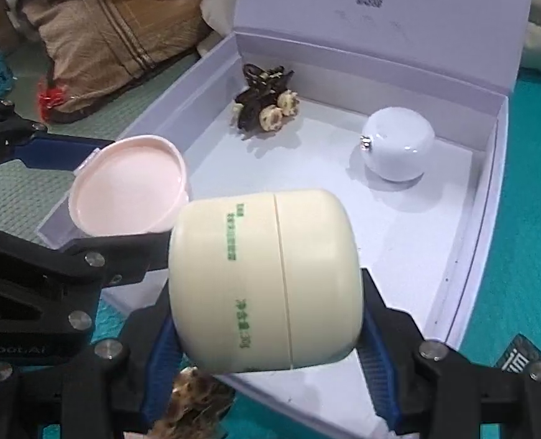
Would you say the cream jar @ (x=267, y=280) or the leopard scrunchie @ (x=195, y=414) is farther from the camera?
The leopard scrunchie
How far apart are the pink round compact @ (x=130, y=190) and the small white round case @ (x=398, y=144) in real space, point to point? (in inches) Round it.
Approx. 6 inches
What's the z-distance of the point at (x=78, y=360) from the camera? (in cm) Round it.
Approx. 7 centimetres
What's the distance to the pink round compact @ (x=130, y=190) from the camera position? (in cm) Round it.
Approx. 16 centimetres
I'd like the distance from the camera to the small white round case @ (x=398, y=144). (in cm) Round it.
Approx. 22 centimetres
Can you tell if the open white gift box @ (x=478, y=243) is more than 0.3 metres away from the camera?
Nope
